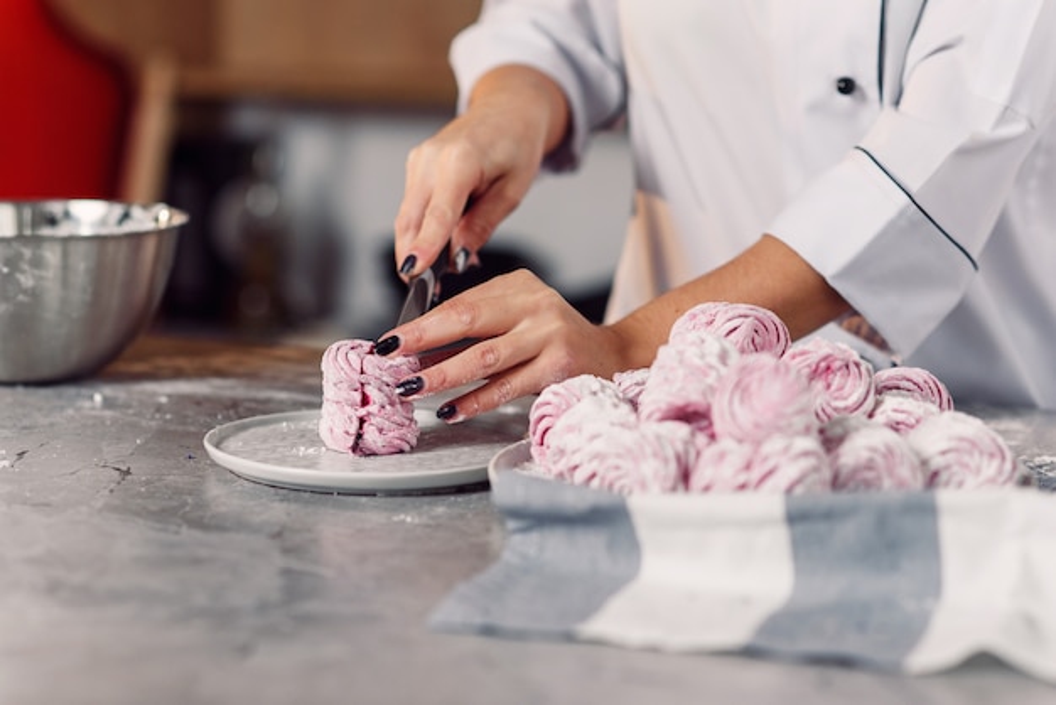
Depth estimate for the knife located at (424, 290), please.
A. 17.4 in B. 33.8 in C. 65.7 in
C

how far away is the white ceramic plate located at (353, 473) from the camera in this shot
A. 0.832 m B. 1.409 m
B

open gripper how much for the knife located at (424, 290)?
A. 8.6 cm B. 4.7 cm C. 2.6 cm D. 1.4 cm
C

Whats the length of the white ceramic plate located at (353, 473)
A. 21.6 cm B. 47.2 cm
A

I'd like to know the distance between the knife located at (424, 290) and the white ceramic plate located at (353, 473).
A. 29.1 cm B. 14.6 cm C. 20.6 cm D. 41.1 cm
A

